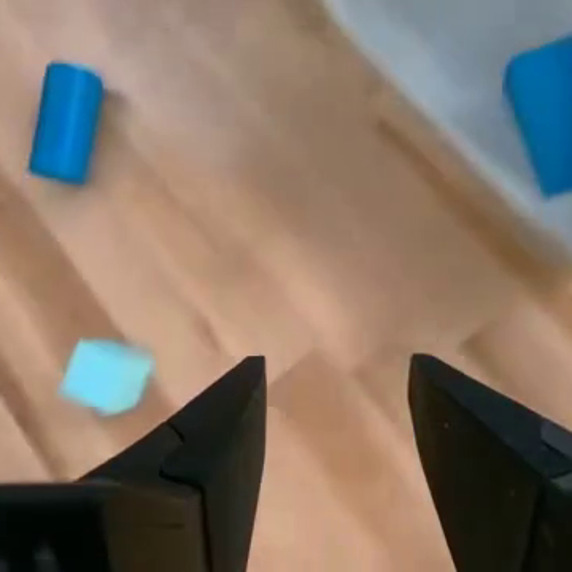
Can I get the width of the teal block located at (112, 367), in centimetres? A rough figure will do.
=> A gripper closing on the teal block located at (112, 367) needs an opening of about 4 centimetres.
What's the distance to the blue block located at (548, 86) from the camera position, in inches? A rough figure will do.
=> Seen from the camera, the blue block located at (548, 86) lies at a depth of 9 inches.
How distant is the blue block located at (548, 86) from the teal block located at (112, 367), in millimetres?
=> The Euclidean distance from the teal block located at (112, 367) to the blue block located at (548, 86) measures 250 millimetres.
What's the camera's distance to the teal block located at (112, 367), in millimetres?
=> The distance between the lens and the teal block located at (112, 367) is 263 millimetres.
